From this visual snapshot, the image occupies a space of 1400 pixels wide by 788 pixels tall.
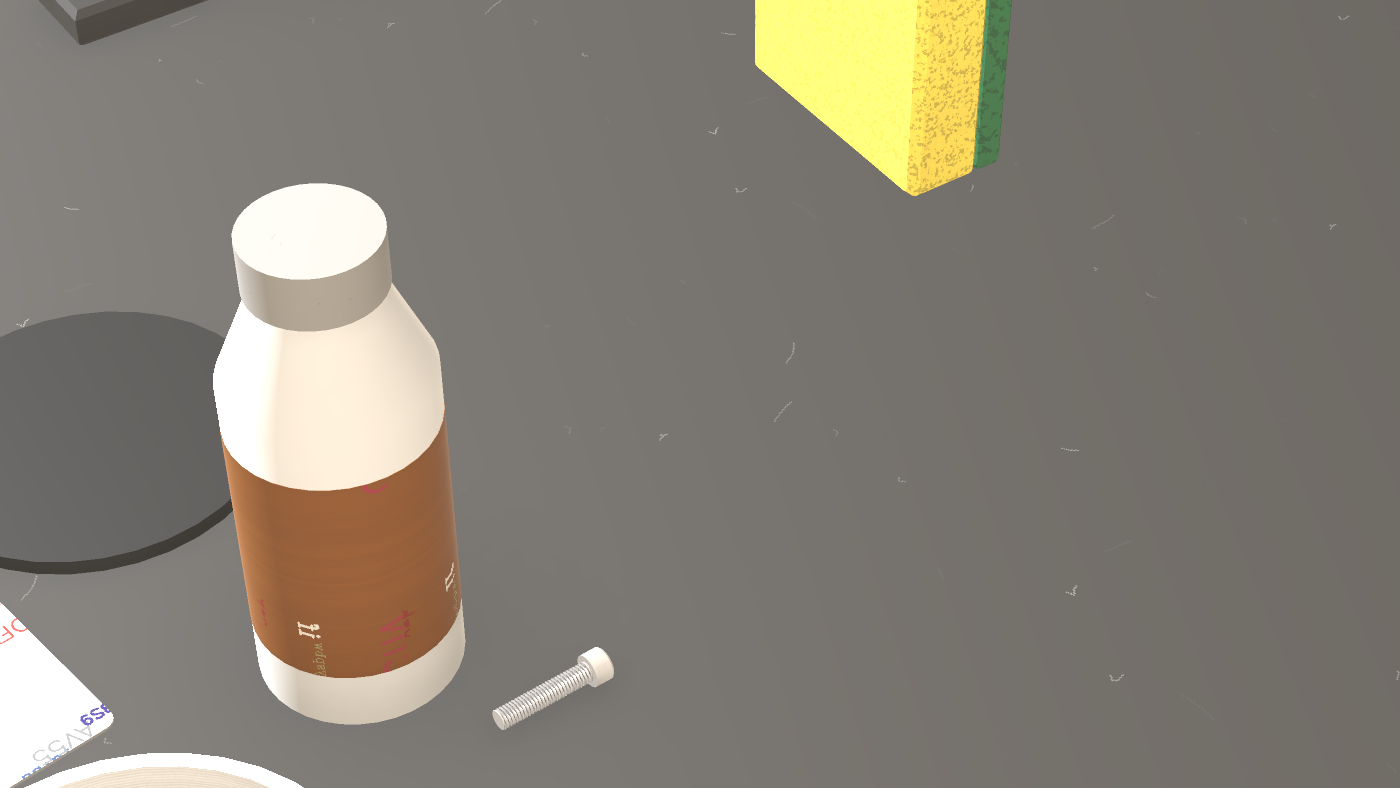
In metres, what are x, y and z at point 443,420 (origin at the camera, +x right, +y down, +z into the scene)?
(-0.053, 0.005, 0.560)

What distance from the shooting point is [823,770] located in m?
0.581

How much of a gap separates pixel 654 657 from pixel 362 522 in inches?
3.37

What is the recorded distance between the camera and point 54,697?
1.957ft

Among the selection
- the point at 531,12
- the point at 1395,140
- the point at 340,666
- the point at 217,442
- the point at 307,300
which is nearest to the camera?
the point at 307,300

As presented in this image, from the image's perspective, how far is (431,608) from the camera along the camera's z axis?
0.580 m

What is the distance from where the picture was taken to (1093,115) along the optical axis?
0.756m

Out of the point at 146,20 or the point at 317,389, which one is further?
the point at 146,20

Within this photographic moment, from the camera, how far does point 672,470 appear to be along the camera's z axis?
65.0 centimetres

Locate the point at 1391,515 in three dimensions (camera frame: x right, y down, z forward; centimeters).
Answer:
(16.2, 2.8, 63.8)

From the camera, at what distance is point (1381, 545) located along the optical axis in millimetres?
631

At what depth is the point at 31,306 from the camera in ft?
2.285

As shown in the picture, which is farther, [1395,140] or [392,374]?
[1395,140]

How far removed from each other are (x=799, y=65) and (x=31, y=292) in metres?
0.221

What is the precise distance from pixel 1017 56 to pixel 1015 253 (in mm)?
89

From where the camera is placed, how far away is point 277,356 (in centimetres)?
53.2

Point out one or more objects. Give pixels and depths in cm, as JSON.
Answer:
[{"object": "bottle", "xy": [338, 463], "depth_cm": 54.0}]
